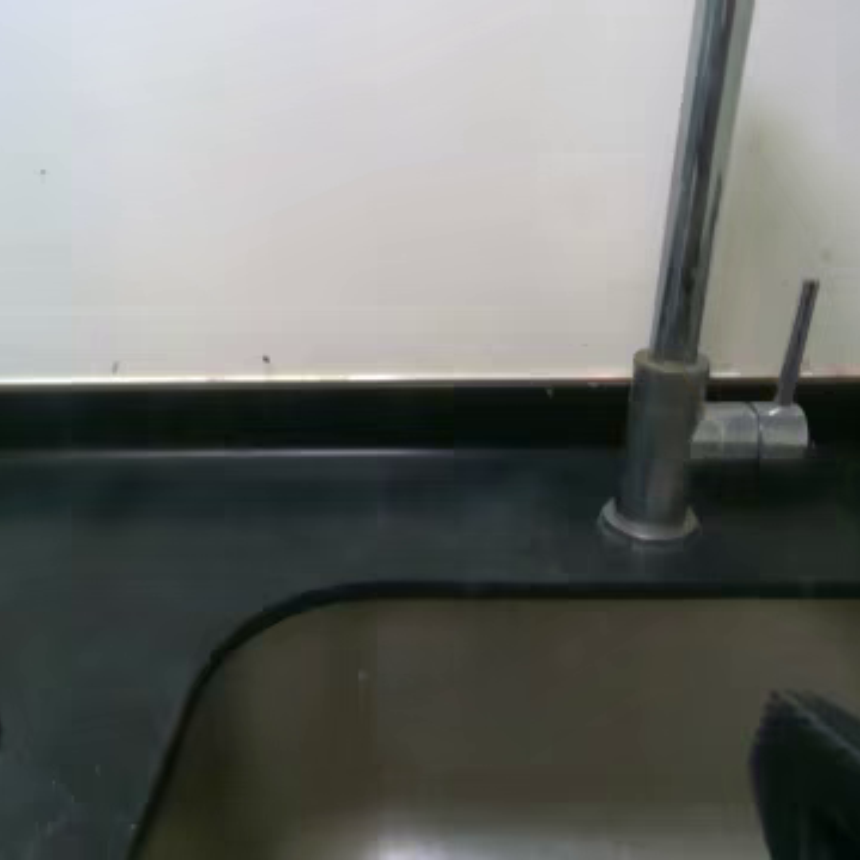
Prompt: Gripper needs to go left or right to reach the faucet seen at (689,266)?
Response: Right

